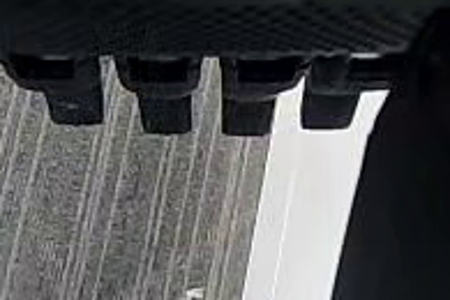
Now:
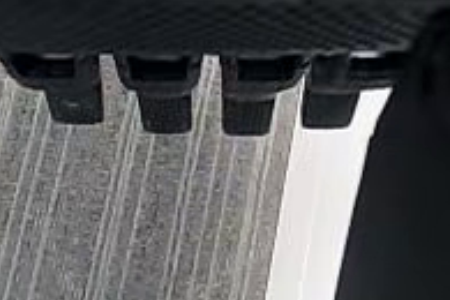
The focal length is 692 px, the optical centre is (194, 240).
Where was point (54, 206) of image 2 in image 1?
[34, 176]
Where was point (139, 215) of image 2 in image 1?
[120, 186]
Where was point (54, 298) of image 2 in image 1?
[34, 269]
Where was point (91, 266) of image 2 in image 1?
[71, 236]
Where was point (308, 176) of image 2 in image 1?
[288, 150]
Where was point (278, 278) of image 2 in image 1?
[259, 248]
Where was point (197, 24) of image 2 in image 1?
on the gripper
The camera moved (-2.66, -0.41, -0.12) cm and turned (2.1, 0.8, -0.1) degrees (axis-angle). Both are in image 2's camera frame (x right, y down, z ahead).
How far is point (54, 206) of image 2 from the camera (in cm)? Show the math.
Same point in image 1: (34, 176)
Lens distortion: small
With the camera's turn undone = (34, 176) rotated by (-2.1, -0.8, 0.1) degrees = (24, 201)
Shift in x = 24 - 54 = -30 px
Pixels from centre = 24 - 194 = -170 px
Depth = (focal length × move right - pixels from centre × move ahead) / shift = (692 × (-2.66) - (-170) × (-0.12)) / (-30) = (-1840.72 - 20.4) / (-30) = -1861.12 / (-30) = 62.0 cm
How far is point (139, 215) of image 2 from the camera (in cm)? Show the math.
Same point in image 1: (120, 186)
Lens distortion: small
With the camera's turn undone = (120, 186) rotated by (-2.1, -0.8, 0.1) degrees = (110, 211)
Shift in x = 110 - 139 = -29 px
Pixels from centre = 110 - 194 = -84 px
Depth = (focal length × move right - pixels from centre × move ahead) / shift = (692 × (-2.66) - (-84) × (-0.12)) / (-29) = (-1840.72 - 10.08) / (-29) = -1850.8 / (-29) = 63.8 cm
